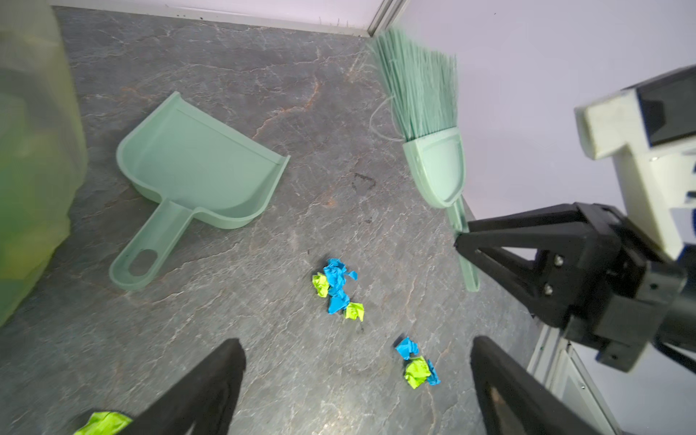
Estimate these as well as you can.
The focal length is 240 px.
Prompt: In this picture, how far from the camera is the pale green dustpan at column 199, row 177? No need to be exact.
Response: Measured from the camera, the pale green dustpan at column 199, row 177 is 28 centimetres away.

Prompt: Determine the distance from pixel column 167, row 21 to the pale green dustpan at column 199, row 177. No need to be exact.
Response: The actual distance between pixel column 167, row 21 and the pale green dustpan at column 199, row 177 is close to 22 centimetres.

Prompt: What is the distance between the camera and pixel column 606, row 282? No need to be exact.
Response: The distance between the lens and pixel column 606, row 282 is 14 centimetres.

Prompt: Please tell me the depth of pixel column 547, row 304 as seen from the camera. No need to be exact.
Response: The depth of pixel column 547, row 304 is 16 centimetres.

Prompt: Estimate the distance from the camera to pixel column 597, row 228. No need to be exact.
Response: Pixel column 597, row 228 lies at roughly 15 centimetres from the camera.

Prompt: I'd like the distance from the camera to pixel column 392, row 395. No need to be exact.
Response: The depth at pixel column 392, row 395 is 30 centimetres.

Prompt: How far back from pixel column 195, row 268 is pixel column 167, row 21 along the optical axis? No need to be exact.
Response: Pixel column 167, row 21 sits deeper in the scene than pixel column 195, row 268, by 8 centimetres.

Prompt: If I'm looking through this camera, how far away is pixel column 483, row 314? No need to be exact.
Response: Measured from the camera, pixel column 483, row 314 is 43 centimetres away.

